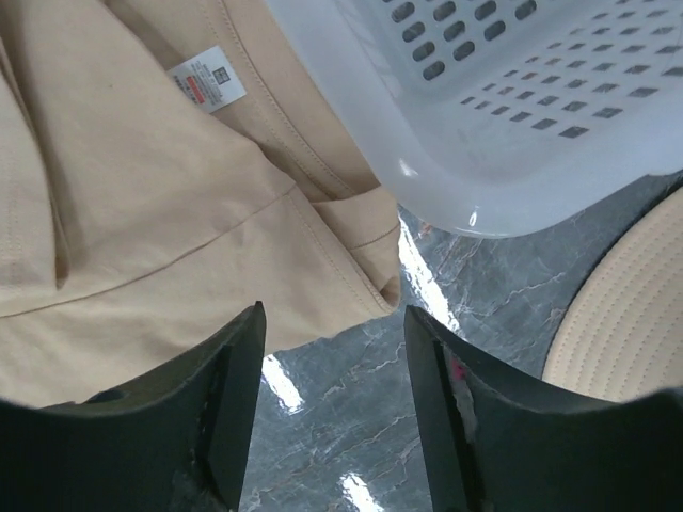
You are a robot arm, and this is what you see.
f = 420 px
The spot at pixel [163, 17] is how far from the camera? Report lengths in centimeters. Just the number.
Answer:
18.6
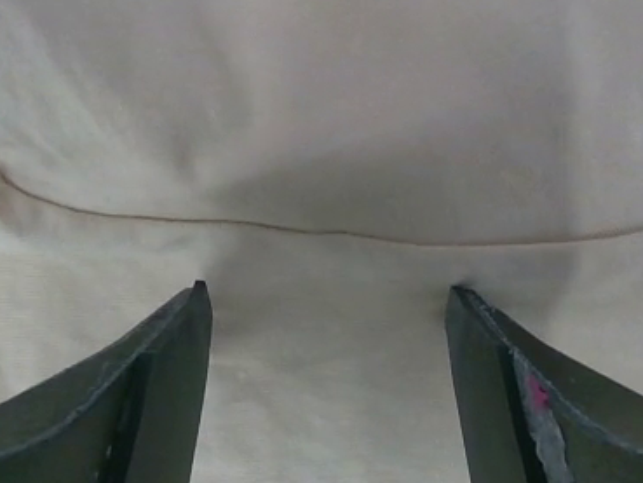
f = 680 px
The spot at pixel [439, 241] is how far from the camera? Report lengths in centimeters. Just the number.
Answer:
15.2
